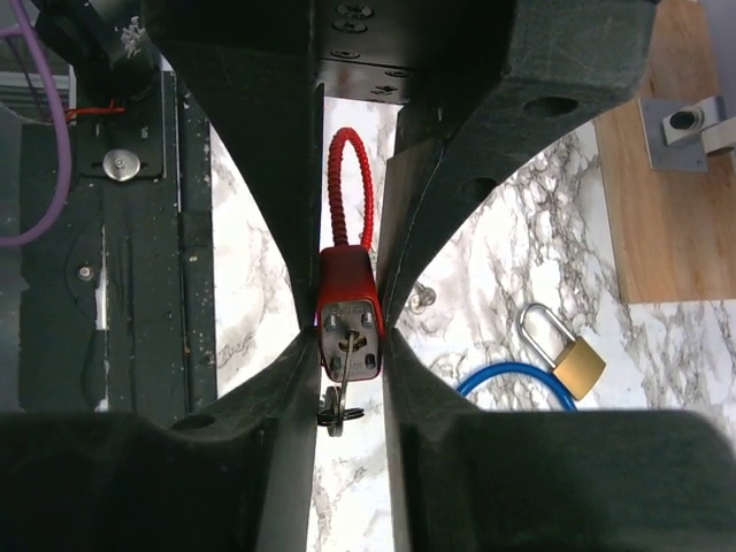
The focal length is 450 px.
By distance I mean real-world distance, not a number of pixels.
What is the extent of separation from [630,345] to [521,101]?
1.832 ft

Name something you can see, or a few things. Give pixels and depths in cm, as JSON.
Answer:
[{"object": "brass padlock", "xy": [573, 366], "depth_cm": 48.8}]

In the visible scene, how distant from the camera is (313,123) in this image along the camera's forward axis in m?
0.08

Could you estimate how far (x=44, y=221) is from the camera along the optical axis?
36.3 cm

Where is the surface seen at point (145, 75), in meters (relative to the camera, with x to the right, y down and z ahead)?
(-0.200, -0.181, 0.397)

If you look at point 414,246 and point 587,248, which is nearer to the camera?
point 414,246

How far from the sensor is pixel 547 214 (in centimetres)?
53.2

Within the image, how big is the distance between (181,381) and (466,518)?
401 mm

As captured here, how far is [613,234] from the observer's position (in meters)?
0.55

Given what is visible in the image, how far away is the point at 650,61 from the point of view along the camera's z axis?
1.997 ft

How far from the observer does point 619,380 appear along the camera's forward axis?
521 mm

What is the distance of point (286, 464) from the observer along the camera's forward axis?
0.08 metres

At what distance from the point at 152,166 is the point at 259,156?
1.227 ft

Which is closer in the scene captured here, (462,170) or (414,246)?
(462,170)

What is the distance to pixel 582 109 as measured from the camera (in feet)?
0.23

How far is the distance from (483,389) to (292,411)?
416 mm

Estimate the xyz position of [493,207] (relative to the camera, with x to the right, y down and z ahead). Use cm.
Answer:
(13.9, -8.0, 51.2)

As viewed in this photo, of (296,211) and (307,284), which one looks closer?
(296,211)
